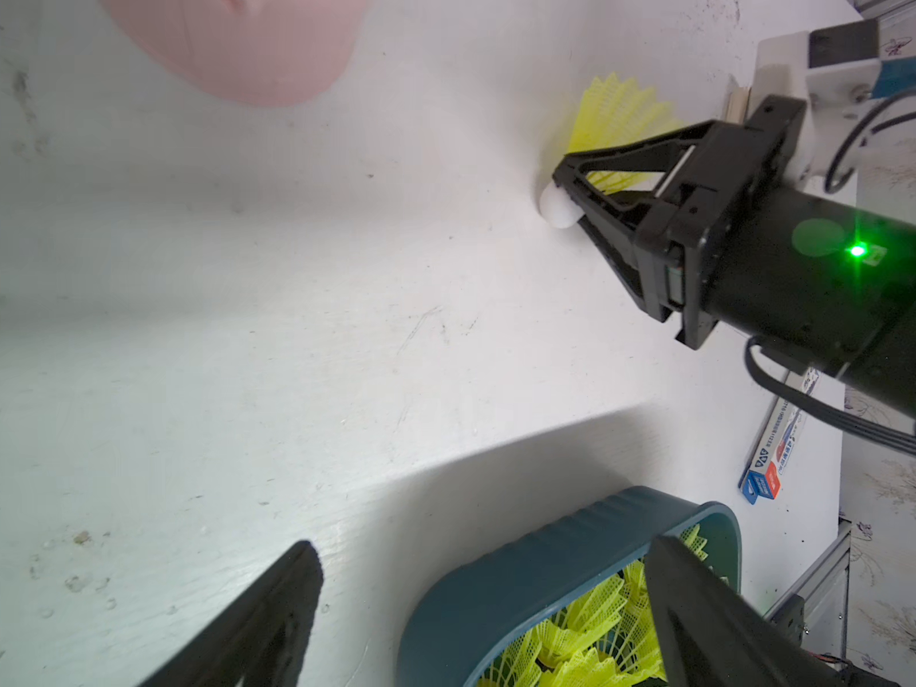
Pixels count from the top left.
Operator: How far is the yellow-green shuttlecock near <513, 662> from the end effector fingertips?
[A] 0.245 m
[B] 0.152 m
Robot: [B]
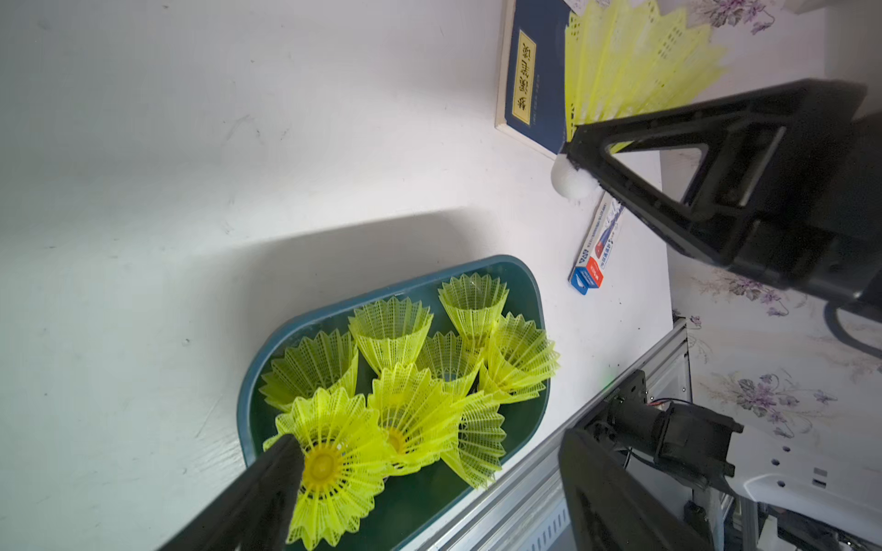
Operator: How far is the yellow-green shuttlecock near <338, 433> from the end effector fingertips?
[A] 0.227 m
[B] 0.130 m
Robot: [B]
